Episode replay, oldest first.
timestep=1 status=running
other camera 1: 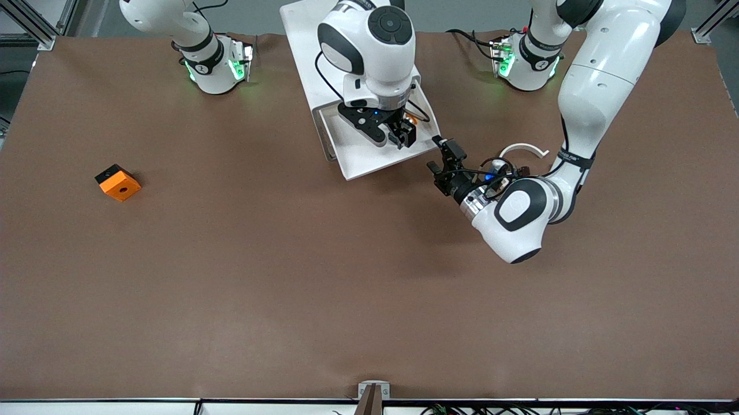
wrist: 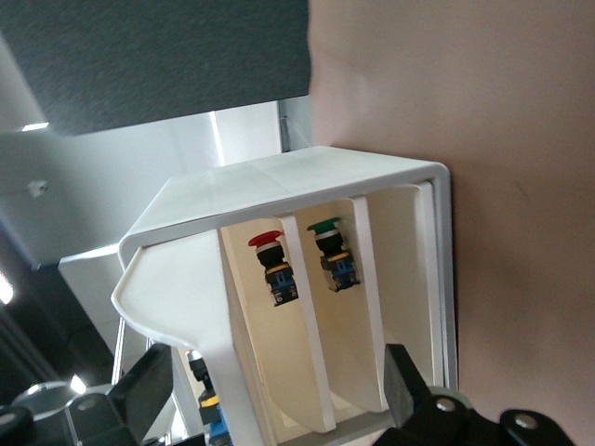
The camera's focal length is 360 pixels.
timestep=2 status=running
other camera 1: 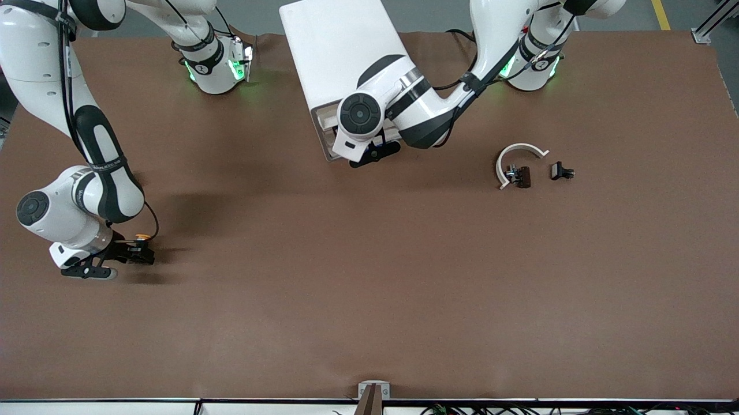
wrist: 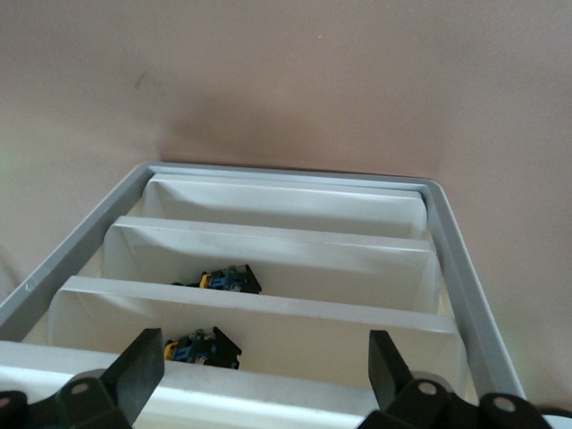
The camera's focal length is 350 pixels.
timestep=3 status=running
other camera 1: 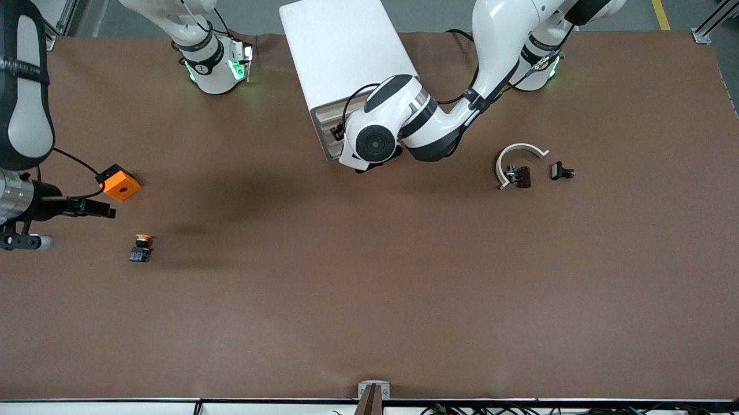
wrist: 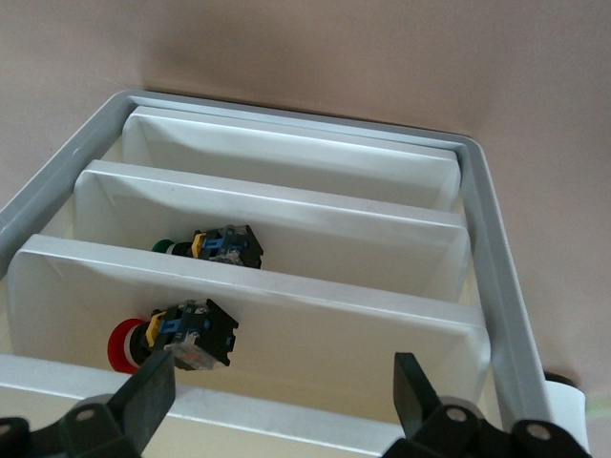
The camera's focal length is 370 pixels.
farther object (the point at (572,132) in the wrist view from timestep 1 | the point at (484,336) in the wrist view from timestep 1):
The point at (484,336) in the wrist view from timestep 1
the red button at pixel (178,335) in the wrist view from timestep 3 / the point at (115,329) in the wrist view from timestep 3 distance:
5.8 cm
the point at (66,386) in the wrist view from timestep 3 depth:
14.4 cm
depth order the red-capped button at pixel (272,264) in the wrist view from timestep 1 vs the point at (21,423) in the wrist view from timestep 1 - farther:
The red-capped button at pixel (272,264) in the wrist view from timestep 1
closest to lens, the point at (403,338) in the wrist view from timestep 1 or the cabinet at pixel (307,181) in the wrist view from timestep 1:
The cabinet at pixel (307,181) in the wrist view from timestep 1
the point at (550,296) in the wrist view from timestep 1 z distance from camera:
25.7 cm
